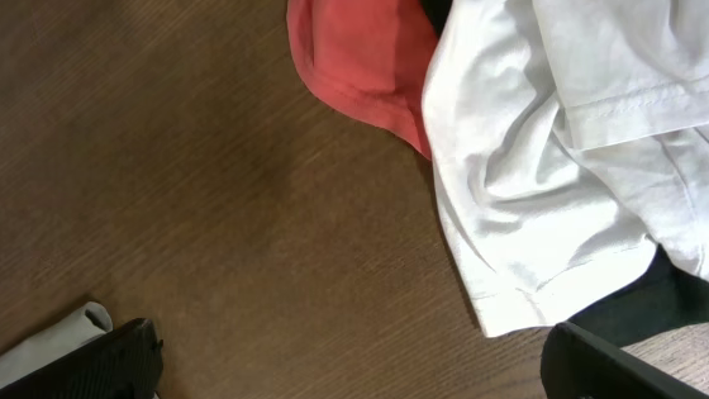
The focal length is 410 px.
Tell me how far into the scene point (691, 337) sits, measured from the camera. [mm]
204 millimeters
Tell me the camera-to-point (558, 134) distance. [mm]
196 millimeters
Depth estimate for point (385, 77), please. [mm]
213 millimeters
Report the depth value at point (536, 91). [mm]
198 millimeters
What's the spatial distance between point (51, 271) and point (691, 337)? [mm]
352 millimeters
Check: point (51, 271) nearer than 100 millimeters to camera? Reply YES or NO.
NO
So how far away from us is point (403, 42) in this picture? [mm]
213 millimeters
